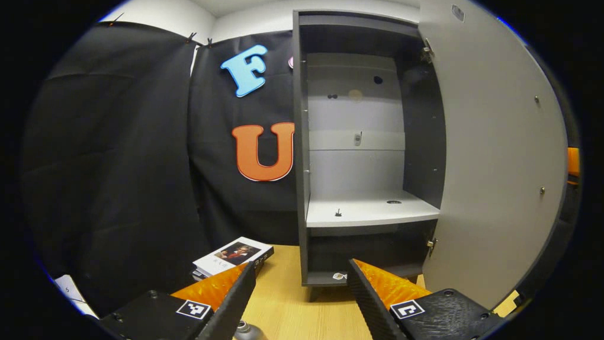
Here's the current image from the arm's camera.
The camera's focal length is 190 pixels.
The range from the camera to the book near column 231, row 256 is 0.559 metres.
Weighing pixel column 190, row 88 against pixel column 351, row 64 for camera distance, the nearer is pixel column 351, row 64.
Given the cabinet near column 363, row 144 and pixel column 276, row 85, the farther one from the lens is pixel column 276, row 85.
Pixel column 276, row 85 lies at a distance from the book near column 231, row 256 of about 0.868 metres.
The distance from the camera to pixel column 230, row 47 comes out to 0.841 metres.
